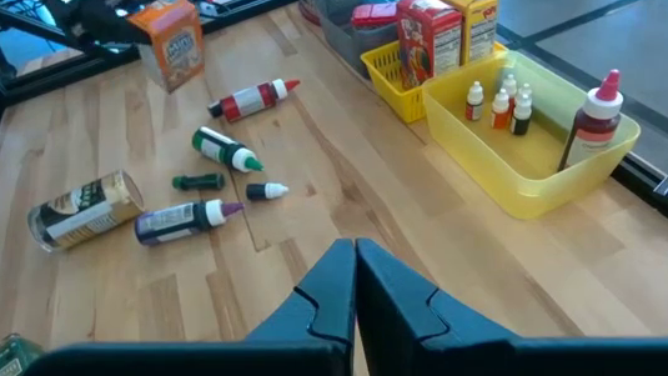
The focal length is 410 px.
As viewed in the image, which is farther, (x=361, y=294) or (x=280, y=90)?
(x=280, y=90)

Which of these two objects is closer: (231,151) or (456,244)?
(456,244)

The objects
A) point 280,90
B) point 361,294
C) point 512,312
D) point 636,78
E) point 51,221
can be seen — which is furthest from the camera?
point 636,78

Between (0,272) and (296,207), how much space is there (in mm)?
361

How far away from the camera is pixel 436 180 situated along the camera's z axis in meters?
0.449

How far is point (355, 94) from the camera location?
0.581 meters

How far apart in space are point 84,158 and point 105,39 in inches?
7.72

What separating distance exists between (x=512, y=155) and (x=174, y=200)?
402 mm

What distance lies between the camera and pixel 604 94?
1.132 feet

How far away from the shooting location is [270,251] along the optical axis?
42.1cm

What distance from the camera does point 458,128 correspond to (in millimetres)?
414

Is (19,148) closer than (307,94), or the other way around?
(307,94)

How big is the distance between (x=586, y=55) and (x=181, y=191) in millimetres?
2098

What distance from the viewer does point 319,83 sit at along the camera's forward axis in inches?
24.27

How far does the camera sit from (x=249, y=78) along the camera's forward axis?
26.13 inches

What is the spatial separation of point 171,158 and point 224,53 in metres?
0.277

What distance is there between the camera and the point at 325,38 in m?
0.708

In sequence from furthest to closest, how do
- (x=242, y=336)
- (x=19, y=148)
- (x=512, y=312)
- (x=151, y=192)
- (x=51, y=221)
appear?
(x=19, y=148)
(x=151, y=192)
(x=51, y=221)
(x=242, y=336)
(x=512, y=312)

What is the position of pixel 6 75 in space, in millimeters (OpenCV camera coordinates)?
(-632, -217, 755)

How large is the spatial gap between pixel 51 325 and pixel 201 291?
0.526 feet

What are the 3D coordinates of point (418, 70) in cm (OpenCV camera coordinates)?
(10.4, -14.5, 50.2)

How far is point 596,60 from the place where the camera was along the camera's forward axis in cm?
191.0

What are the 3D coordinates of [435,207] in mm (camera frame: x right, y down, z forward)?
(105, 21, 425)
